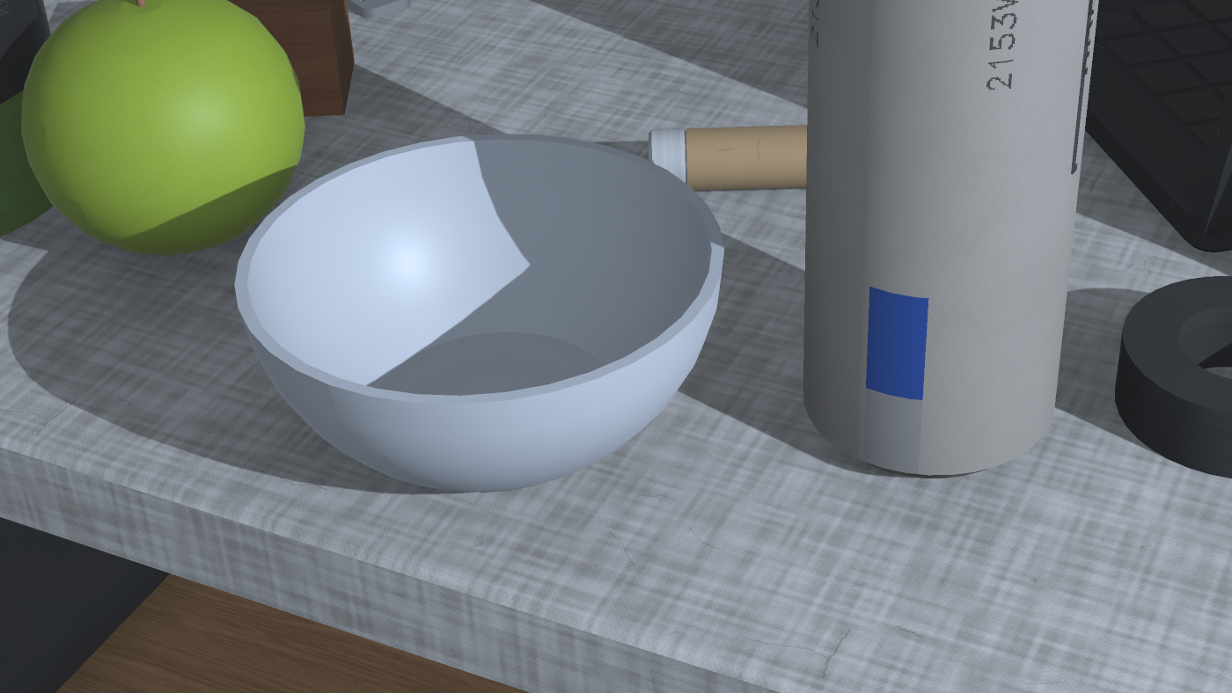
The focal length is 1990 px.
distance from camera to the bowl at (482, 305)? 52.9 cm.
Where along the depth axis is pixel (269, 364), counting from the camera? 45.3 cm.
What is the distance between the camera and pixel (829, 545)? 46.1 cm.
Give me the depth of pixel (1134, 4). 65.1 cm.
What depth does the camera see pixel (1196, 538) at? 45.8 cm.
